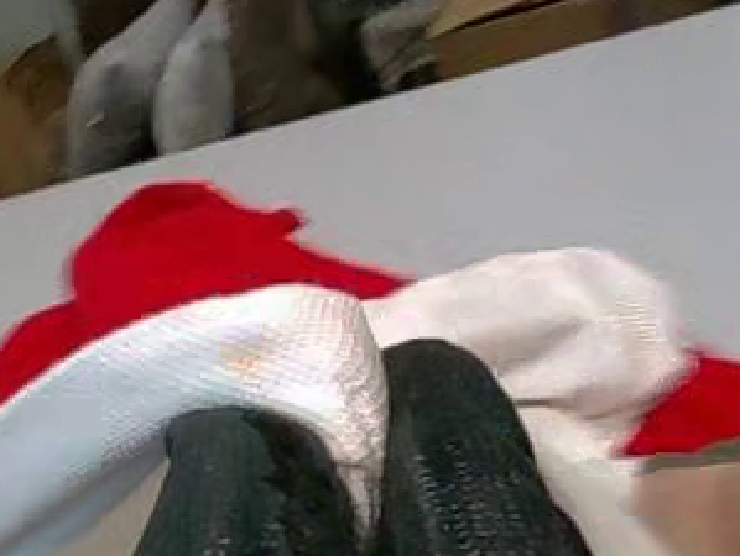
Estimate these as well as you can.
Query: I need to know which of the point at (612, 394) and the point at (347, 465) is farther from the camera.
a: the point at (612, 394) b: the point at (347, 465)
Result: a
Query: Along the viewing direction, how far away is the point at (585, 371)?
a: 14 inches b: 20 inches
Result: a
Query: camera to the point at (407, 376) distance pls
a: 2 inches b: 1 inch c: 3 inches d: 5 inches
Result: c
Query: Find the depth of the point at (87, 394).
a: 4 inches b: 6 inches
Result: a
